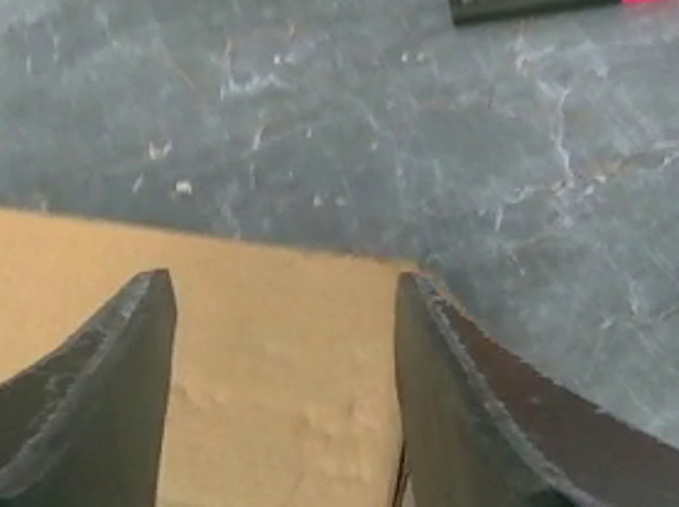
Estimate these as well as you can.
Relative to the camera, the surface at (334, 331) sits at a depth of 8.6 inches.
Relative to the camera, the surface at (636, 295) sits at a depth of 15.1 inches.
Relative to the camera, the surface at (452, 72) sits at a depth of 16.7 inches.
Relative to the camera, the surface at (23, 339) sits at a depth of 9.1 inches.
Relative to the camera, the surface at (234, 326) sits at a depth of 8.8 inches.
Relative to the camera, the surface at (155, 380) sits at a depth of 5.1 inches.
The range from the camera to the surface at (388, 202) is 16.3 inches.
